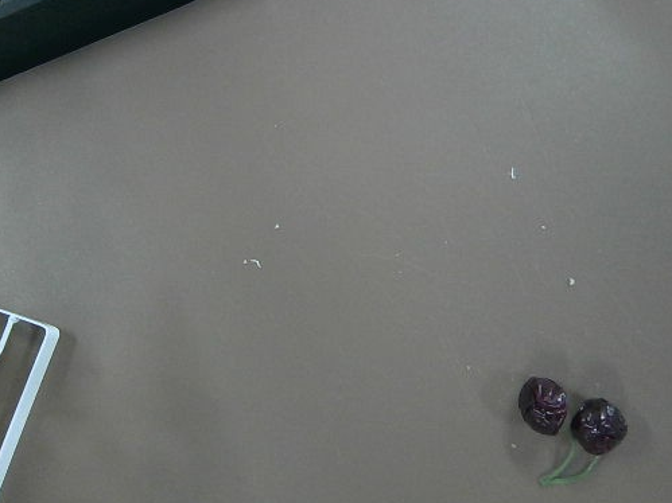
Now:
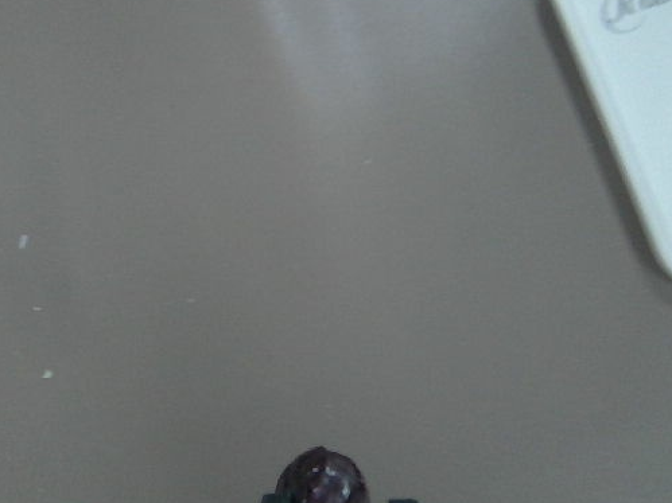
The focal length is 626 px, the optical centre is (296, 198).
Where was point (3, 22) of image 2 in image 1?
[441, 2]
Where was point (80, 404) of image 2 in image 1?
[603, 305]
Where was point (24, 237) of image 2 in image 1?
[511, 170]
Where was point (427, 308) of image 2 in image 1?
out of view
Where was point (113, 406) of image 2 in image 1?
[635, 304]
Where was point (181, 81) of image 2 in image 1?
[611, 24]
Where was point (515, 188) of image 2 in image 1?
out of view
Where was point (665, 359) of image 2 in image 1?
out of view
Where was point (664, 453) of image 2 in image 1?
out of view
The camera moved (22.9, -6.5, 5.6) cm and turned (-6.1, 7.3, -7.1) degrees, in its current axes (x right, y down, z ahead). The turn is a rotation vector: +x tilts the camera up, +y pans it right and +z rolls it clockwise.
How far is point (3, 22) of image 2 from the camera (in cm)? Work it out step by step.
In image 1: (441, 2)
Lens distortion: small
Corrected for the turn = (441, 2) rotated by (6.1, -7.3, 7.1) degrees = (390, -53)
Disparity in x = 390 − 3 = 387 px
Pixels from centre = 390 − 296 = 94 px
Depth = (focal length × move right − pixels from centre × move ahead) / disparity = (626 × 22.9 − 94 × 5.6) / 387 = (14335.4 − 526.4) / 387 = 13809 / 387 = 35.7 cm
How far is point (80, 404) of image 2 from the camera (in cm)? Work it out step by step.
In image 1: (603, 305)
Lens distortion: small
Corrected for the turn = (603, 305) rotated by (6.1, -7.3, 7.1) degrees = (496, 264)
Disparity in x = 496 − 80 = 416 px
Pixels from centre = 496 − 296 = 200 px
Depth = (focal length × move right − pixels from centre × move ahead) / disparity = (626 × 22.9 − 200 × 5.6) / 416 = (14335.4 − 1120) / 416 = 13215.4 / 416 = 31.8 cm
